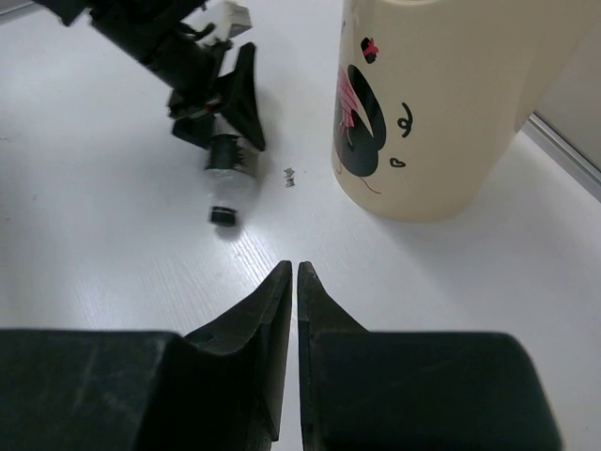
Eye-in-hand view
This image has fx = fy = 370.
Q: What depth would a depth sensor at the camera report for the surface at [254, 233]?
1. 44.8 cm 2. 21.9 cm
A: 1
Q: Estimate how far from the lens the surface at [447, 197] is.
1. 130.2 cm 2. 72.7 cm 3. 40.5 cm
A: 3
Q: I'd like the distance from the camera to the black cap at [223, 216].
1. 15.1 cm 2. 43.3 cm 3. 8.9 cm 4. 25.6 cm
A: 2
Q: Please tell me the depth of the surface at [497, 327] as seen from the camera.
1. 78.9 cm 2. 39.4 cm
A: 2
